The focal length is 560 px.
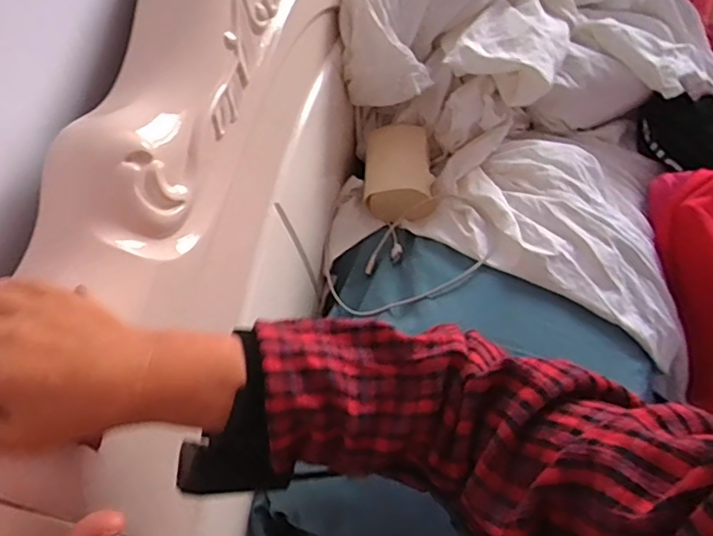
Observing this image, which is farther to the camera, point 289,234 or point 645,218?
point 645,218

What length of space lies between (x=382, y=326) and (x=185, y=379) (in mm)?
127

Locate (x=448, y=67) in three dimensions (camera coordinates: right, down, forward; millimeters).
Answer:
(118, -262, 730)

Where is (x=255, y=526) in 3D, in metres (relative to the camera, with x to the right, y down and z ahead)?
(-0.098, 0.246, 0.538)

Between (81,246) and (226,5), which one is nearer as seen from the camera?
(81,246)

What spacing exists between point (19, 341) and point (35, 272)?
97mm

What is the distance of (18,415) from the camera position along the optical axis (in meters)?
0.290

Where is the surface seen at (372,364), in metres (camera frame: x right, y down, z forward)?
(0.008, 0.059, 0.350)

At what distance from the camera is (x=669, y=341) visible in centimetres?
66.7

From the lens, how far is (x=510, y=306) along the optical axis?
1.962 ft

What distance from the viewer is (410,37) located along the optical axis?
726 mm

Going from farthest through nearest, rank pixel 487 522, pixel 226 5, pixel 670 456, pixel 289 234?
pixel 289 234 → pixel 226 5 → pixel 487 522 → pixel 670 456

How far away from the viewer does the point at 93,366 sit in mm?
296

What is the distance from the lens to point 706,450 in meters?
0.260

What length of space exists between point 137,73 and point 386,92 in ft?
1.145

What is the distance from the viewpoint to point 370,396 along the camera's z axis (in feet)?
1.130

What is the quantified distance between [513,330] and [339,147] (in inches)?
13.92

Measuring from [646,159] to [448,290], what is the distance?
0.395m

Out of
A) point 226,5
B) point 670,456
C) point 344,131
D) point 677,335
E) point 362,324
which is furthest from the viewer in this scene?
point 344,131

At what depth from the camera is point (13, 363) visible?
288 mm

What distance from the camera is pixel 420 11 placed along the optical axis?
715 millimetres

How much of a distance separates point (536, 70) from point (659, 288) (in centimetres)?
28.5

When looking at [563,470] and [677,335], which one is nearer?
[563,470]
